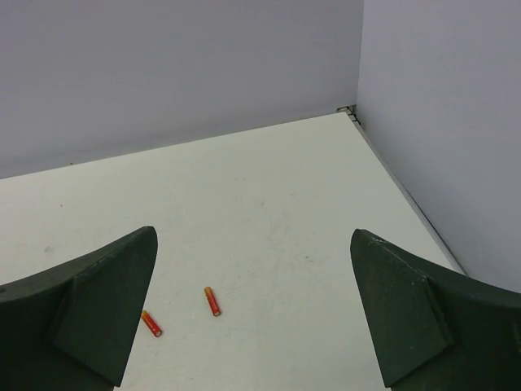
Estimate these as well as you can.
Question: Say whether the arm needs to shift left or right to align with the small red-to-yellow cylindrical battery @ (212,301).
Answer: left

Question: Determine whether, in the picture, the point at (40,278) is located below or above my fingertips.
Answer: below

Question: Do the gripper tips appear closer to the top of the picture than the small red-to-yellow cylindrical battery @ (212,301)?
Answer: yes

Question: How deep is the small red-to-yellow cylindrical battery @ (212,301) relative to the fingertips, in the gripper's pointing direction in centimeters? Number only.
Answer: 8.4

